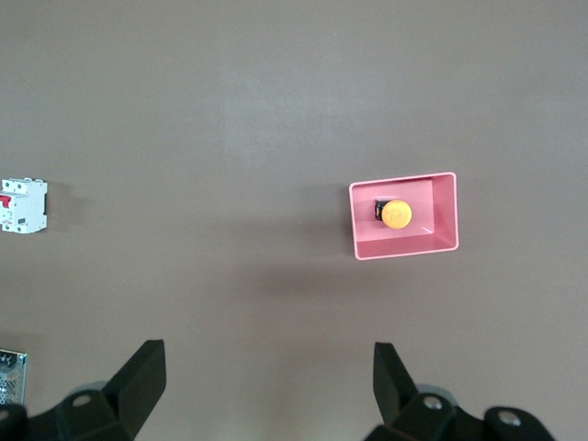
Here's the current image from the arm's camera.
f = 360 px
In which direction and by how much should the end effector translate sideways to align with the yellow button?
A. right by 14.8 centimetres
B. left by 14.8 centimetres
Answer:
A
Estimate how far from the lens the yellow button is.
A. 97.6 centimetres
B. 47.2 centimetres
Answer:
B
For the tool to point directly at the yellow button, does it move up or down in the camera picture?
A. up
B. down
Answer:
A
